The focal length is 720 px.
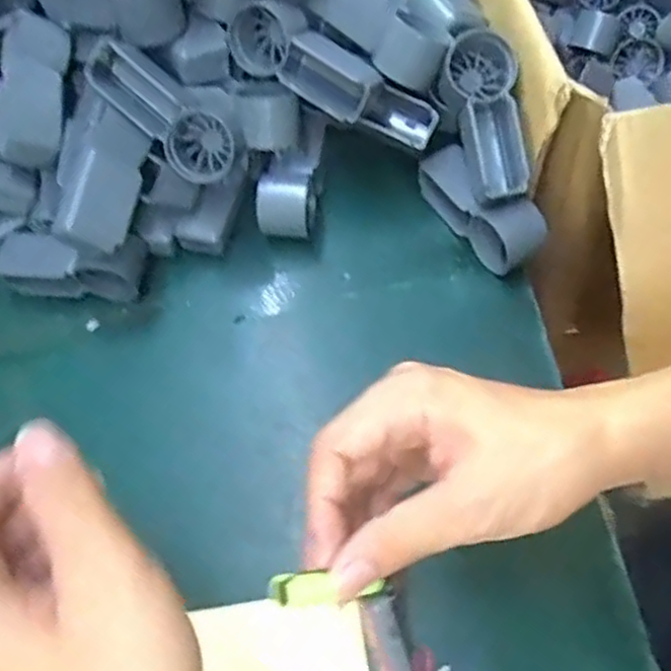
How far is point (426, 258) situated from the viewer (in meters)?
0.46

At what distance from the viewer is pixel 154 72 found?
0.42m

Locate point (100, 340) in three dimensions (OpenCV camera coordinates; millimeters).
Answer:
(-147, 3, 450)

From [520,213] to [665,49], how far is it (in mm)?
289

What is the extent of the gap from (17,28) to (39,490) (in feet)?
1.06

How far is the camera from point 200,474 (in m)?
0.41

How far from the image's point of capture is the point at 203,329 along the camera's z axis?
1.471 ft

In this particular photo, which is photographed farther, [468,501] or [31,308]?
[31,308]

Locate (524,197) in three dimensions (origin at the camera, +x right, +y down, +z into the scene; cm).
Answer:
(10.9, -8.0, 41.6)

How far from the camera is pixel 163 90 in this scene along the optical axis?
419 mm

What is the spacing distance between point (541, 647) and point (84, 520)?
0.24 metres

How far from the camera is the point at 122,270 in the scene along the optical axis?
0.43m

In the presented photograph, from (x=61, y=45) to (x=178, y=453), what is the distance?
10.14 inches

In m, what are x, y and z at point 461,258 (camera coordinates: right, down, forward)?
(0.079, -0.048, 0.450)

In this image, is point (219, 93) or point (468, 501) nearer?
point (468, 501)

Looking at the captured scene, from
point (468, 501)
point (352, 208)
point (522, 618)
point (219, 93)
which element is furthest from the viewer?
point (352, 208)

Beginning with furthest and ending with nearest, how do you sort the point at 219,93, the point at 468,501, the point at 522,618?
the point at 219,93 > the point at 522,618 > the point at 468,501

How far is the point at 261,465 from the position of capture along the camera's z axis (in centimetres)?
41.9

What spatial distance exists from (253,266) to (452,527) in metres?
0.24

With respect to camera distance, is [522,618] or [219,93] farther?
[219,93]

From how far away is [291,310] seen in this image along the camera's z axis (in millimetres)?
450

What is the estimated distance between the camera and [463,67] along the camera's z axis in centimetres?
43.6

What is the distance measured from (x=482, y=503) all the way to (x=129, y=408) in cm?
23.6
